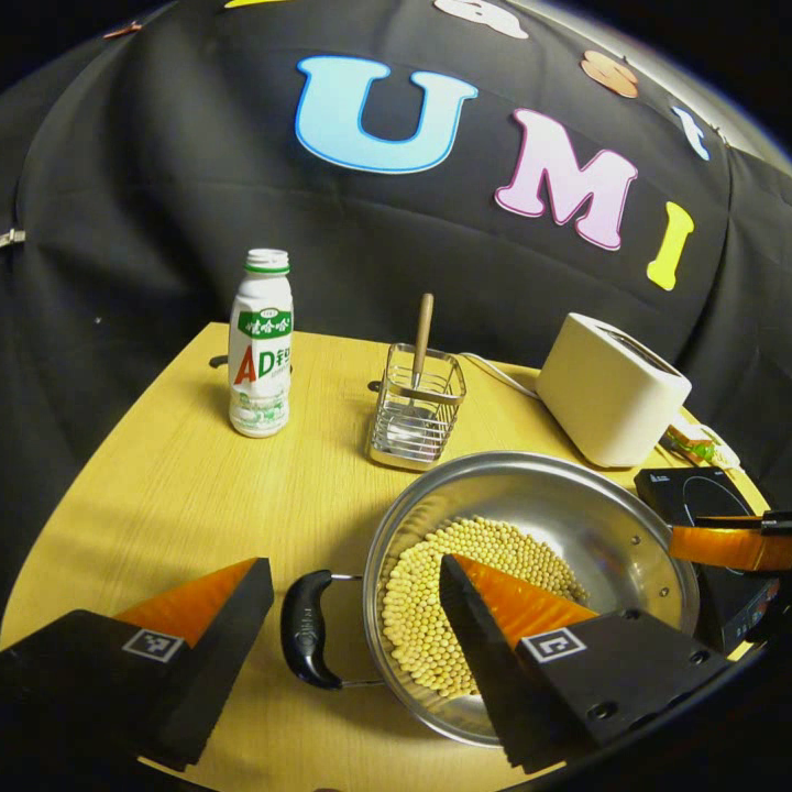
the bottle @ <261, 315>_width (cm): 5.5
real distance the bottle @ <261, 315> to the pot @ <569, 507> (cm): 33.6
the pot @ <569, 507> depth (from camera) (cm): 26.8
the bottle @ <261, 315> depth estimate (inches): 11.0
